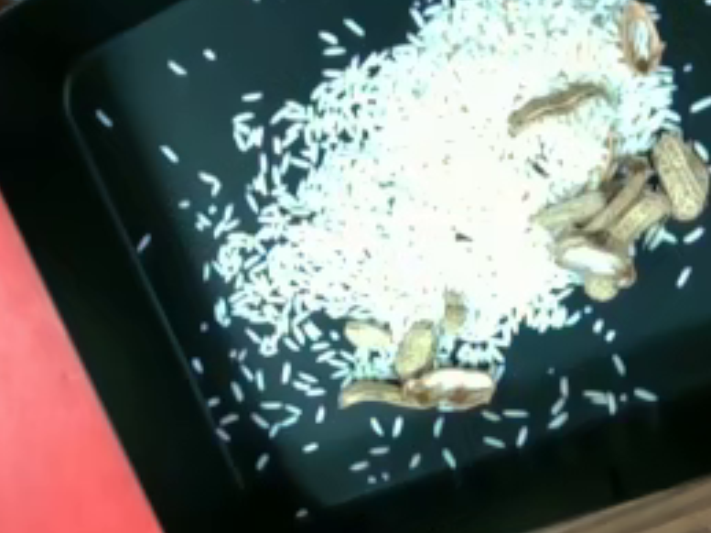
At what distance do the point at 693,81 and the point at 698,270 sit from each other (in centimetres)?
5.3

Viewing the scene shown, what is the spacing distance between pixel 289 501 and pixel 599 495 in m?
0.104

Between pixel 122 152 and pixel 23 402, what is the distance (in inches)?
3.79

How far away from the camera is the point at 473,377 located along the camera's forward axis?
27.2 cm

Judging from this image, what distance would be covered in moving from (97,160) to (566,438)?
17.1 cm

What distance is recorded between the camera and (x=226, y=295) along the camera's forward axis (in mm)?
284

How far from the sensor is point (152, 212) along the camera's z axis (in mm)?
284

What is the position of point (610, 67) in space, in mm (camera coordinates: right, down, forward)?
(70, -54, 247)

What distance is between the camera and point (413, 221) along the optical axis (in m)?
0.266

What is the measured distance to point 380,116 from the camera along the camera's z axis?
0.263 metres

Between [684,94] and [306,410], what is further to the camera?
[306,410]

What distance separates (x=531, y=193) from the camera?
256 millimetres

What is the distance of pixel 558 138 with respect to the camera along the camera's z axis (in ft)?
0.822

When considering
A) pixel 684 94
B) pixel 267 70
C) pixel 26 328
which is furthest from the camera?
pixel 26 328

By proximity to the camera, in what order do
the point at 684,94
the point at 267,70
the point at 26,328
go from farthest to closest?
the point at 26,328
the point at 267,70
the point at 684,94

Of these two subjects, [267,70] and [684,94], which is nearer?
[684,94]

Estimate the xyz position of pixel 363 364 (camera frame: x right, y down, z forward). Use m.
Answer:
(0.002, 0.031, 0.279)

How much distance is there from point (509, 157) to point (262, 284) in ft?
0.281

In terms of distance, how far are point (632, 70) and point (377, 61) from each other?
0.071m

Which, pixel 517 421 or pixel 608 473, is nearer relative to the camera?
pixel 608 473

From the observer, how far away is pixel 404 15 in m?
0.257

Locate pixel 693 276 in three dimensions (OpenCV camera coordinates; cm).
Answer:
(9.6, 0.3, 25.6)

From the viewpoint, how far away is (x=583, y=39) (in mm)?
248
